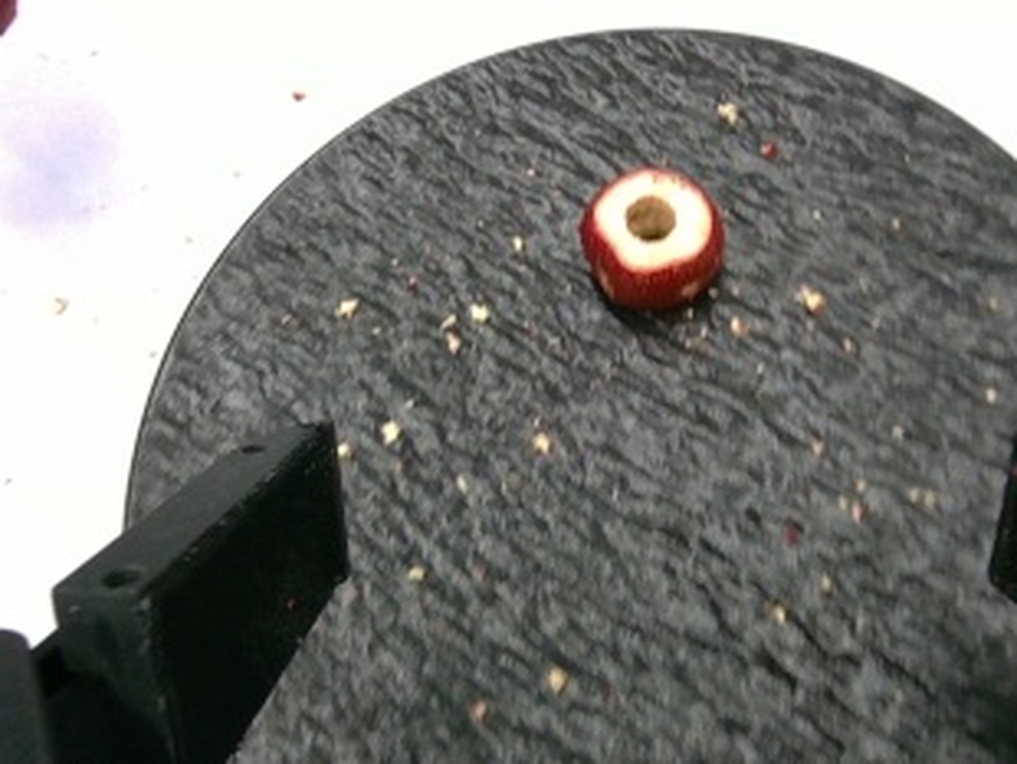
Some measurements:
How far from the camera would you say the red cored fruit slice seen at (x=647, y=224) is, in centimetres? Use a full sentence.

Relative to the camera, the red cored fruit slice seen at (x=647, y=224) sits at a depth of 15.3 centimetres.

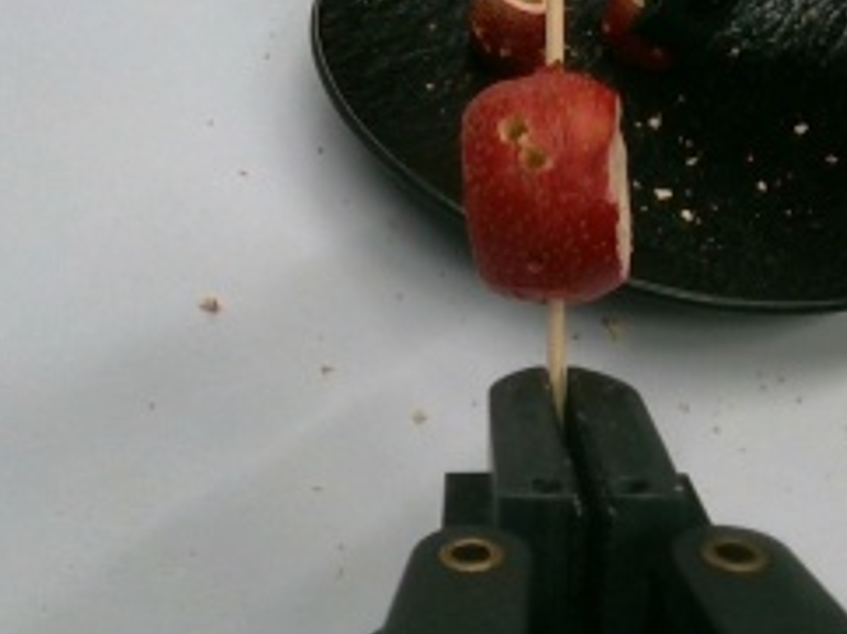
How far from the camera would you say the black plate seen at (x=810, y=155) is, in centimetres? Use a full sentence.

Relative to the camera, the black plate seen at (x=810, y=155) sits at a depth of 23.3 centimetres.

